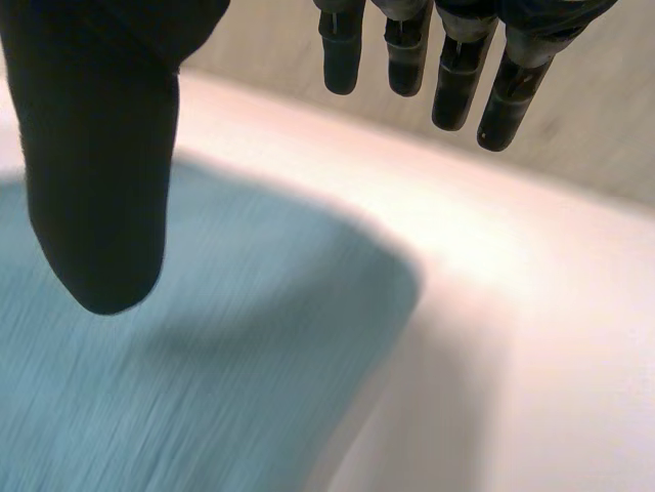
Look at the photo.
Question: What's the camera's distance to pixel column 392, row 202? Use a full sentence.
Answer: Pixel column 392, row 202 appears at a camera distance of 45.6 centimeters.

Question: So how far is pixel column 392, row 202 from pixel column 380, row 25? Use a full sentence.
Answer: Pixel column 392, row 202 and pixel column 380, row 25 sit about 34.3 centimeters from each other.

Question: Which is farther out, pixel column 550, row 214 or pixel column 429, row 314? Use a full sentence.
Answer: Between pixel column 429, row 314 and pixel column 550, row 214, the one that lies farther from the camera is pixel column 550, row 214.

